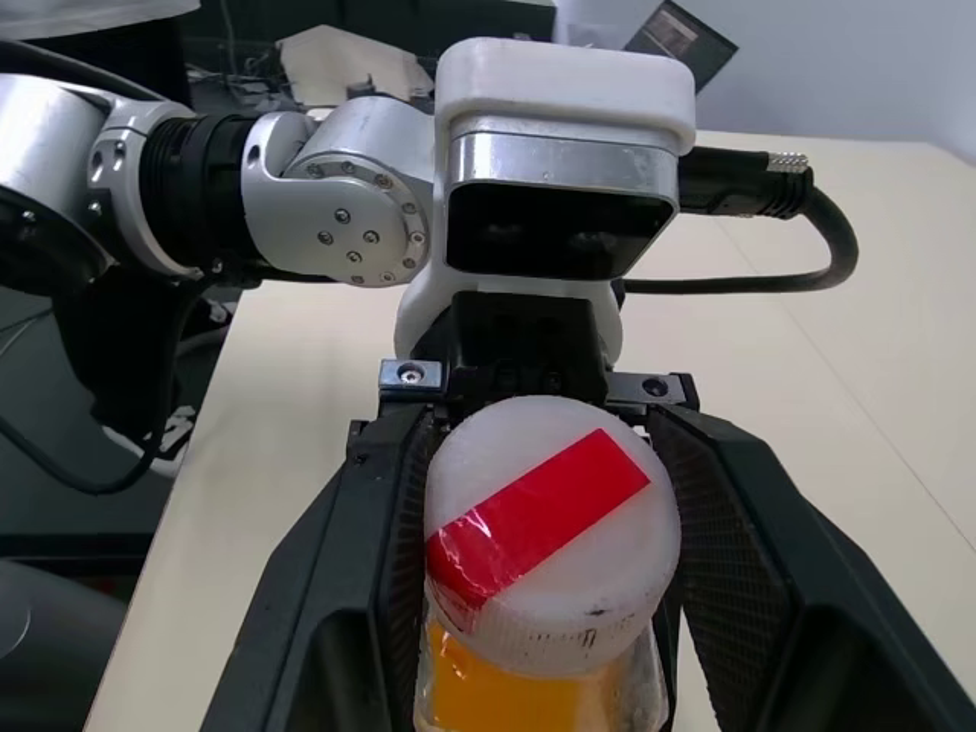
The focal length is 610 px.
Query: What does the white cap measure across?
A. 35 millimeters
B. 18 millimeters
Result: A
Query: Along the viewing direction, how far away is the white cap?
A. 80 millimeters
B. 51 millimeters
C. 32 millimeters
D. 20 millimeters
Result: A
